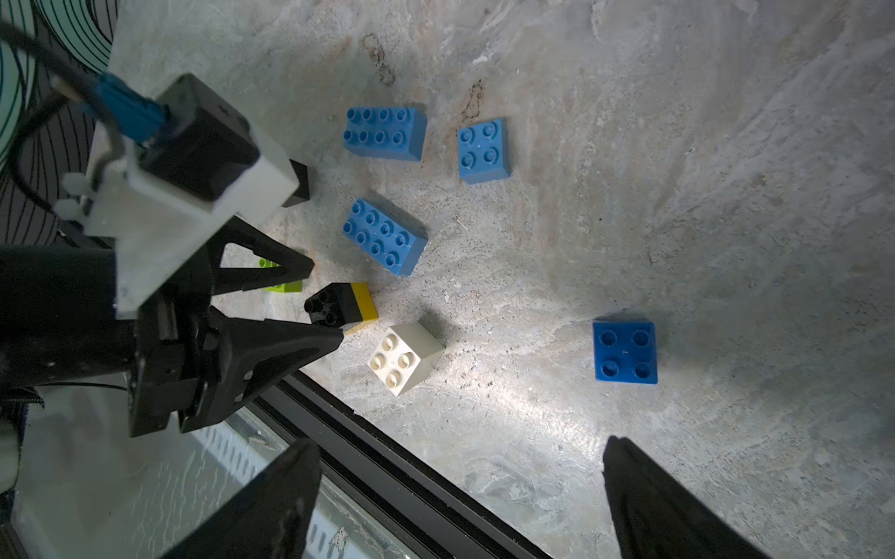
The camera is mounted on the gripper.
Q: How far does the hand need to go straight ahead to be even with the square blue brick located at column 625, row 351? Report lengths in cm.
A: 7.8 cm
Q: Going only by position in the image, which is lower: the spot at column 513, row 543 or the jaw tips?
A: the spot at column 513, row 543
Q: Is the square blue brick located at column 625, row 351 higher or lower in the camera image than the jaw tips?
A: higher
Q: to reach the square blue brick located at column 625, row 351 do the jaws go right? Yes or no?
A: yes
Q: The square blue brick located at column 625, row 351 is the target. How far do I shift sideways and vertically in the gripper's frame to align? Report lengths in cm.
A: right 9.3 cm, then down 2.5 cm
